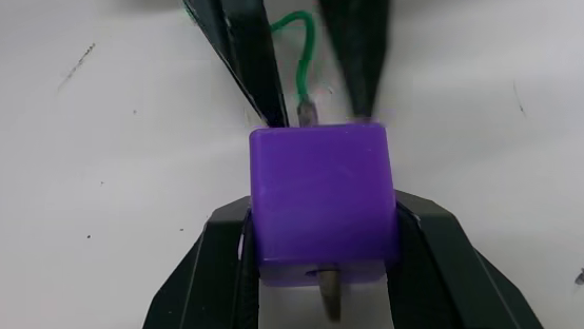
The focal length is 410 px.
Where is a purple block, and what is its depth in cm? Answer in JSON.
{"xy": [322, 186], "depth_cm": 8.1}
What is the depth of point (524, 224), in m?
0.10
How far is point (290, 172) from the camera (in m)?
0.08
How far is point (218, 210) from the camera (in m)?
0.09
